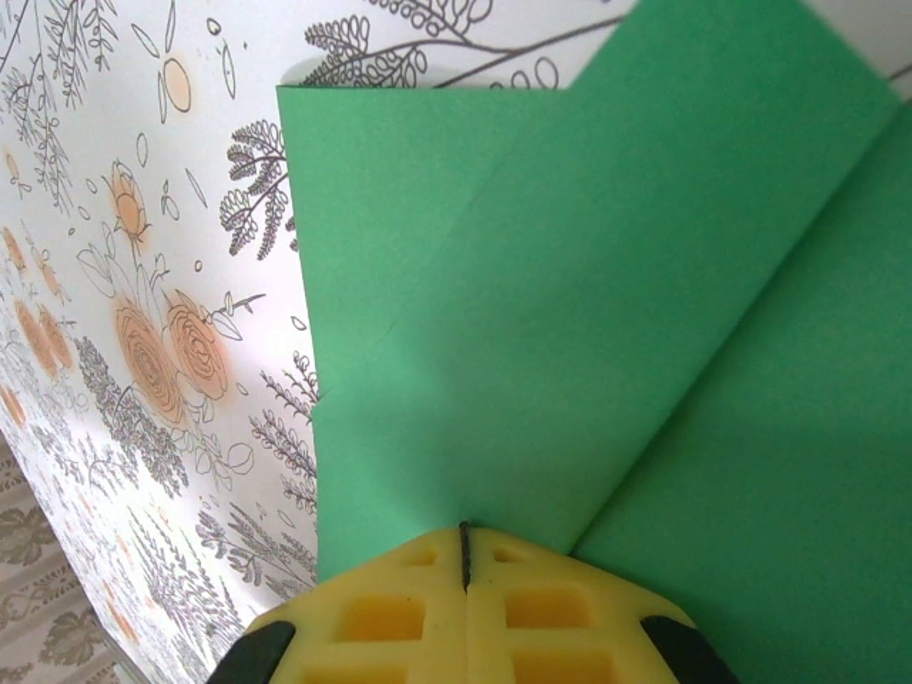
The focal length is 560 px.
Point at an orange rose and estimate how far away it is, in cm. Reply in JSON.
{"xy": [150, 366], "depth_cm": 17.0}
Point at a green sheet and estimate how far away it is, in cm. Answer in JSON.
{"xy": [764, 513], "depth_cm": 5.9}
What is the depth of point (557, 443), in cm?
7.2
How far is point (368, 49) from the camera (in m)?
0.069
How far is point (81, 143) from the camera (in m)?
0.141
